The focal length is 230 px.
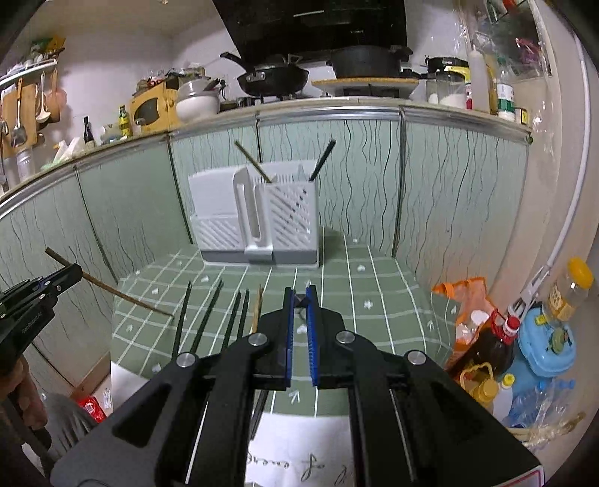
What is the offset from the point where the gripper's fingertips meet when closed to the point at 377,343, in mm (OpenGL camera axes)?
(105, -101, -140)

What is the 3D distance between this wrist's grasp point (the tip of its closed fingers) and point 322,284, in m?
0.262

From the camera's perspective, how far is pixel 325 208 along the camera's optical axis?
0.737m

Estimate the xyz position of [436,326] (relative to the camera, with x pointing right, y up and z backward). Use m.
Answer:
(0.213, -0.133, -0.285)

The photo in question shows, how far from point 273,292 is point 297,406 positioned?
198mm

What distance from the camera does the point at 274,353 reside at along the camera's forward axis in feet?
0.230

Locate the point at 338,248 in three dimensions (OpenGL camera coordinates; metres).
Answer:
(0.088, -0.019, -0.484)

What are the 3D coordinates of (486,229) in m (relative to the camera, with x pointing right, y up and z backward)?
(0.601, 0.032, -0.548)

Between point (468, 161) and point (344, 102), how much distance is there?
394 millimetres

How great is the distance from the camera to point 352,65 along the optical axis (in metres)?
0.662

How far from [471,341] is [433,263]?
1.013ft

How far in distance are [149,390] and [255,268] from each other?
0.391 meters

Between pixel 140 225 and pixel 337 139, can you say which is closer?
pixel 337 139

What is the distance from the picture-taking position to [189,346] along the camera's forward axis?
27.7 centimetres

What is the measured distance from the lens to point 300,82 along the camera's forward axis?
2.748 ft

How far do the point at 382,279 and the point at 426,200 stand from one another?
358 millimetres

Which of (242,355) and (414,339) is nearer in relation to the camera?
(242,355)

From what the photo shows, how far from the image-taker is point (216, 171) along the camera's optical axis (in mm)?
397

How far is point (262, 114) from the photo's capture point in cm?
65.5

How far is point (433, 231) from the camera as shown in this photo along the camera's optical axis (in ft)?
2.042

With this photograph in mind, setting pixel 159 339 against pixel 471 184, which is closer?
pixel 159 339

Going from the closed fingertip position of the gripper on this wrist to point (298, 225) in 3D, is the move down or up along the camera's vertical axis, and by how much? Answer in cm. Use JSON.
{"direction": "up", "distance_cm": 5.9}

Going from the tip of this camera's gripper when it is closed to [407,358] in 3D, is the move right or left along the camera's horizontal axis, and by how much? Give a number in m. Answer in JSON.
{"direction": "right", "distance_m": 0.033}

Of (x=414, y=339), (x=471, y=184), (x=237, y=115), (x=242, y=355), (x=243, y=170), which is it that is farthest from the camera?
(x=237, y=115)

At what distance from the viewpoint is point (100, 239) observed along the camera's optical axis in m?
0.592

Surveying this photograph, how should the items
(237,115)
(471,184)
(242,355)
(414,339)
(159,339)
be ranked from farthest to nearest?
(237,115) > (471,184) > (159,339) > (414,339) > (242,355)

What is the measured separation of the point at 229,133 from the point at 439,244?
31.32 inches
